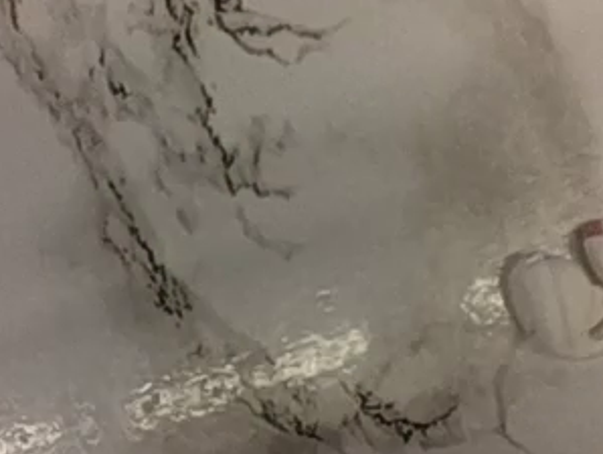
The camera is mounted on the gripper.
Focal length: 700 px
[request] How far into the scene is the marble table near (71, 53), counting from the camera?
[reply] Along the camera's viewing axis, the marble table near (71, 53) is 143 millimeters out.
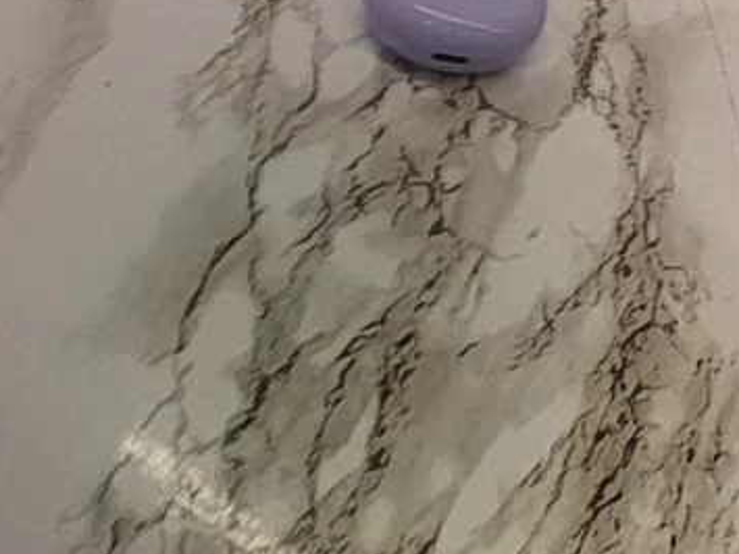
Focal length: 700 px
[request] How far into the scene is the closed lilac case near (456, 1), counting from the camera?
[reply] Along the camera's viewing axis, the closed lilac case near (456, 1) is 167 millimeters out.
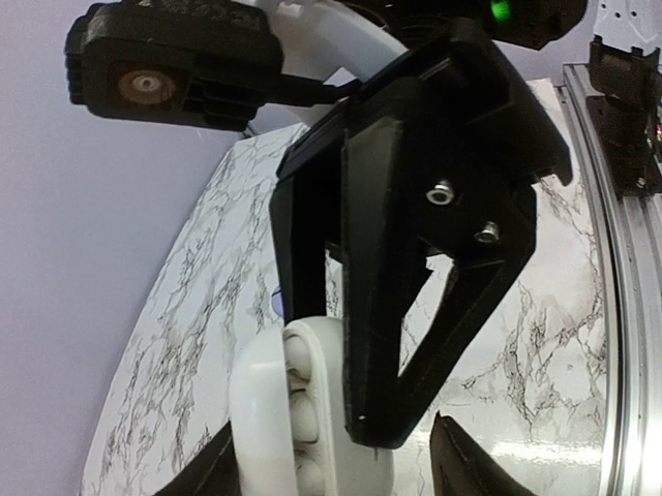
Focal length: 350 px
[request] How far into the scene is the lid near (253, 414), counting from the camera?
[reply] Along the camera's viewing axis, the lid near (253, 414) is 72 millimeters out.
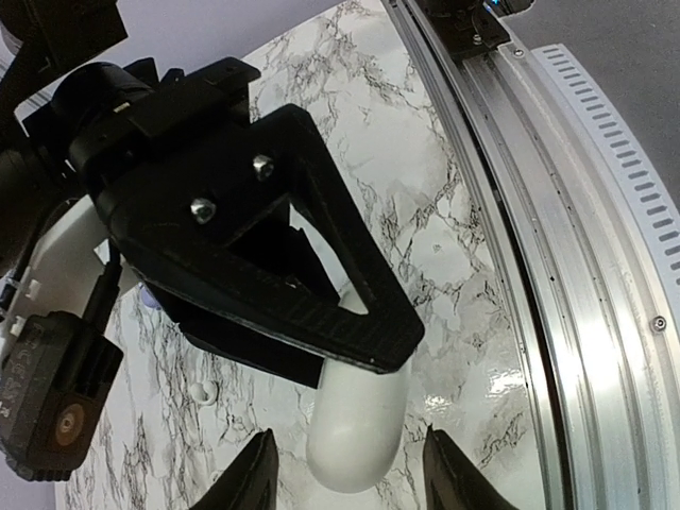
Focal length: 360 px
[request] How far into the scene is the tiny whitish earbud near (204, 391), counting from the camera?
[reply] Along the camera's viewing axis, the tiny whitish earbud near (204, 391) is 301 millimeters out.
